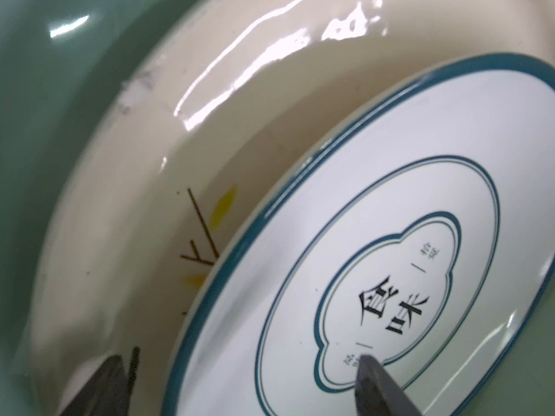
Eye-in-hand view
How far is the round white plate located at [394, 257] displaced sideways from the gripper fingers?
52 millimetres to the right.
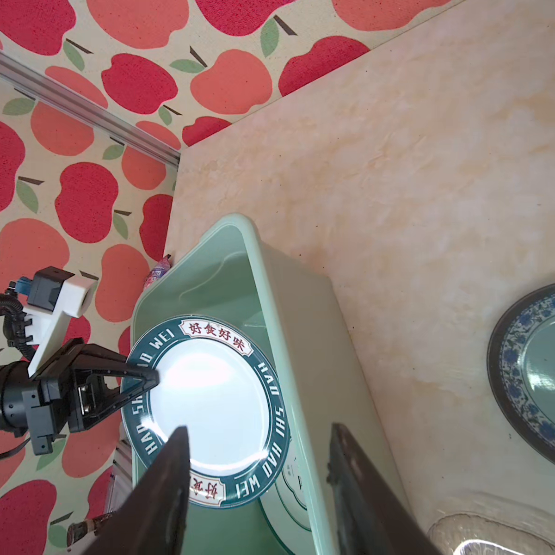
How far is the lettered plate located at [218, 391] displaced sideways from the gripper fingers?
38 millimetres to the left.
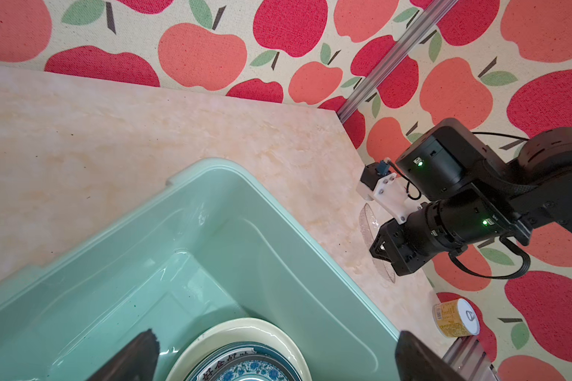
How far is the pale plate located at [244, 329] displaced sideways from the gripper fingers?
43 millimetres to the left.
